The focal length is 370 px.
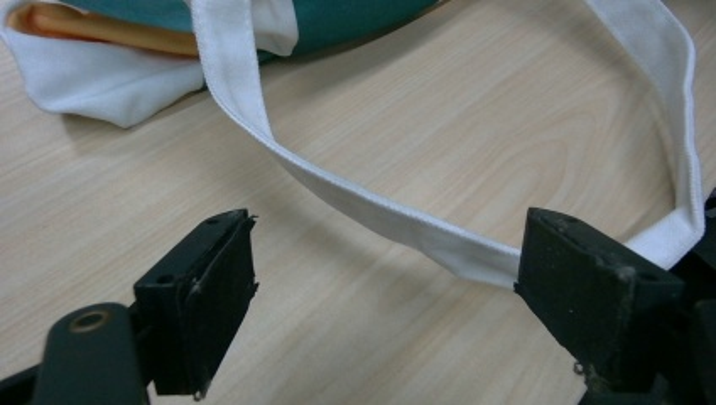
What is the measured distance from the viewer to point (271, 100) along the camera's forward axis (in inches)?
7.71

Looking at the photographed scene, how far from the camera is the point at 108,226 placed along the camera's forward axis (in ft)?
0.504

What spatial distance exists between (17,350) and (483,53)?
26.2 cm

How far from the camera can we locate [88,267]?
0.473 ft

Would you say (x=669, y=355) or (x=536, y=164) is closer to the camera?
(x=669, y=355)

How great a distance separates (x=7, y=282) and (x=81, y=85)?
0.325 feet

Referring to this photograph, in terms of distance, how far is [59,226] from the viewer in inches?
6.02

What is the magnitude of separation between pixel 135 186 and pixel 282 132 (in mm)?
71

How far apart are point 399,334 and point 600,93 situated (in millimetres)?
184

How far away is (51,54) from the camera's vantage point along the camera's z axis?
0.179 metres

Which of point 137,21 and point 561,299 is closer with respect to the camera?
point 561,299

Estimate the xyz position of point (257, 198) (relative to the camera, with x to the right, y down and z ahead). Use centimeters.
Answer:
(-4.5, -0.2, 16.3)

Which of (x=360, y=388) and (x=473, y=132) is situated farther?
(x=473, y=132)

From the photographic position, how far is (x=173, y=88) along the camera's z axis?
7.45 inches

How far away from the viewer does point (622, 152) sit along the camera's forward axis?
0.186 metres

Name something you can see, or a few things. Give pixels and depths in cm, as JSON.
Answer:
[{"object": "tote bag", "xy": [338, 21], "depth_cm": 19.7}, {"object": "pale wooden table", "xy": [380, 152], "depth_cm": 17.9}]

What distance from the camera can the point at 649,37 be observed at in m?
0.215

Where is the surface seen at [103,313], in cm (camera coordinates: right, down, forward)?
(-4.6, 2.0, 6.5)
